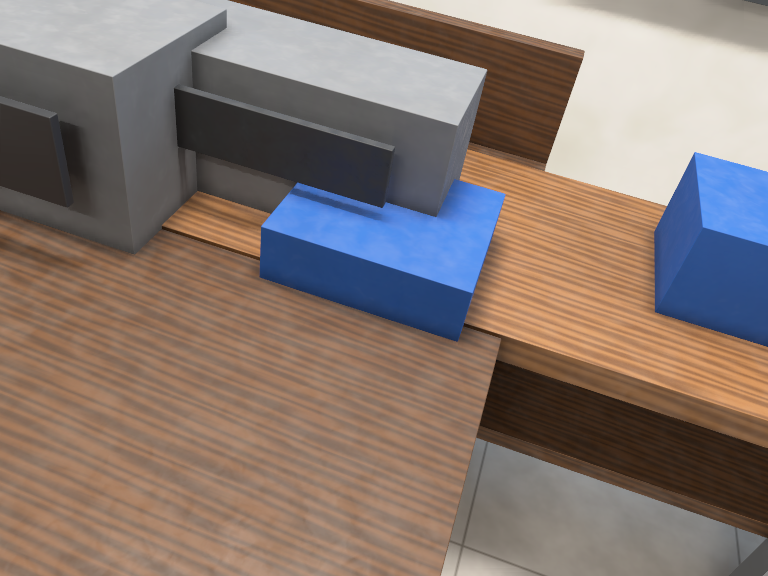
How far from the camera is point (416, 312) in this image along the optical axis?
1.287 meters

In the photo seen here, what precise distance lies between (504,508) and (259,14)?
1.513m

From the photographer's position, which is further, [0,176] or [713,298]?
[713,298]

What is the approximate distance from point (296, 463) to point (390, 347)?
12.22 inches

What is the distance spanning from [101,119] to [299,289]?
47.3 cm

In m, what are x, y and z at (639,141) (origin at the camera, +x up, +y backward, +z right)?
(0.629, -2.878, 1.098)

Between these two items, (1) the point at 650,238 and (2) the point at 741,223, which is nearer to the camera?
(2) the point at 741,223

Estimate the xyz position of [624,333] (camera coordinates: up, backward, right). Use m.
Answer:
(-0.094, -1.378, 0.495)

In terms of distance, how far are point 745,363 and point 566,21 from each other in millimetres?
1794

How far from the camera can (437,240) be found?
4.340 ft

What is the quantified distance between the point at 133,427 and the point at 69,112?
56.9 centimetres

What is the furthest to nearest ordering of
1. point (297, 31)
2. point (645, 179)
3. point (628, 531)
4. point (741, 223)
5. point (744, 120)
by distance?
point (645, 179) → point (744, 120) → point (628, 531) → point (297, 31) → point (741, 223)

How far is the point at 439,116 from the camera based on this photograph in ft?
4.144

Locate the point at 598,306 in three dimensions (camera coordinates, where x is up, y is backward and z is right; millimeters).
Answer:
(-40, -1433, 459)

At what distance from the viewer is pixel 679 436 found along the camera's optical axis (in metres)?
1.749

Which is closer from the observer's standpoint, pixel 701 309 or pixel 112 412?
pixel 112 412

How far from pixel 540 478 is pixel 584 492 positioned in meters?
0.140

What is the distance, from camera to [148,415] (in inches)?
42.24

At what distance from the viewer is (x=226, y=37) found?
139.5cm

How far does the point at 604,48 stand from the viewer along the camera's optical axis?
269.6 cm

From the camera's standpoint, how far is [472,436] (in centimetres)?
113.5

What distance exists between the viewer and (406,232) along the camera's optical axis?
4.356 ft

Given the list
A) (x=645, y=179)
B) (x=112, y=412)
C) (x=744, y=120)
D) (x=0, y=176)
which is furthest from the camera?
(x=645, y=179)
